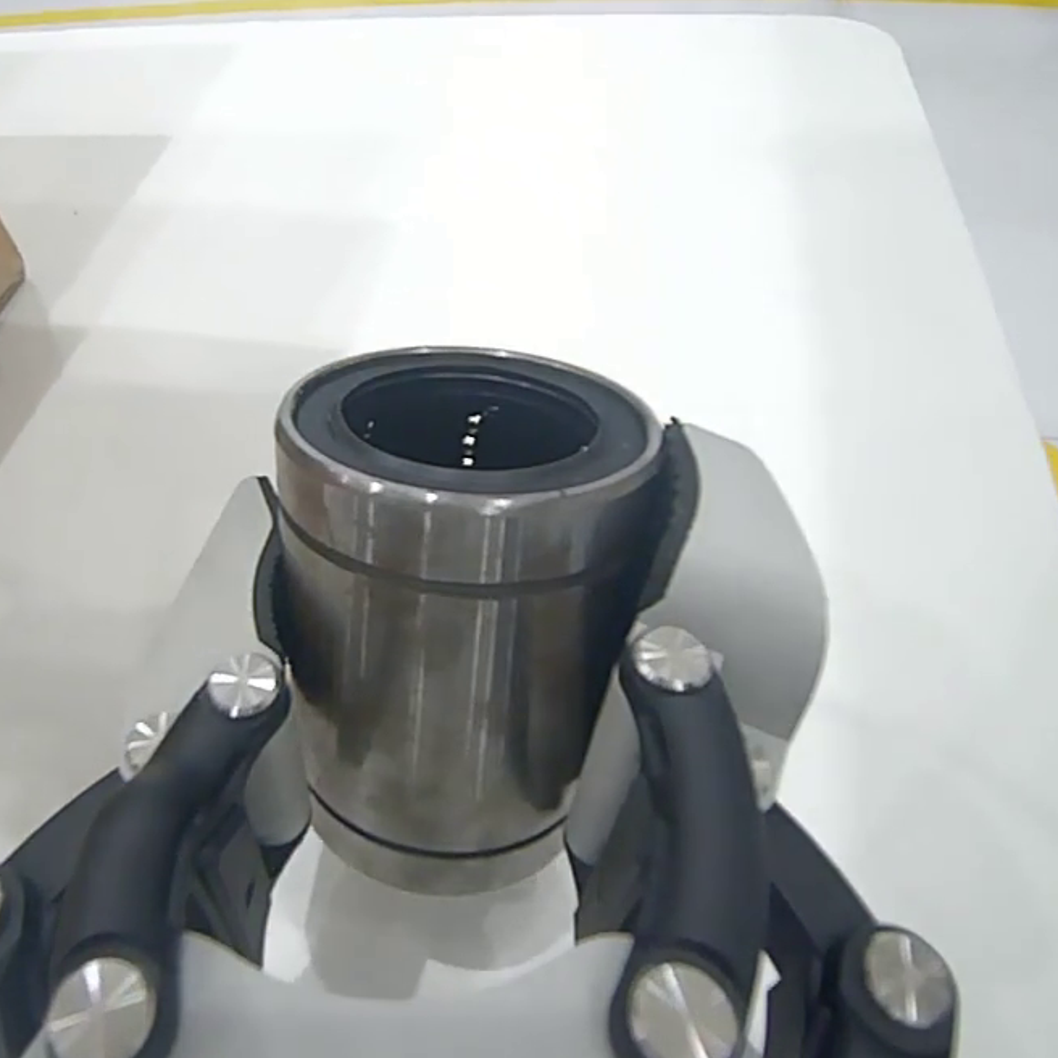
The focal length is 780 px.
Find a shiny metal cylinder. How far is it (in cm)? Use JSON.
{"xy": [471, 516], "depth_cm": 8.3}
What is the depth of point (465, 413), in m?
0.12
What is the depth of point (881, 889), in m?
0.15
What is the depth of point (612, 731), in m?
0.08
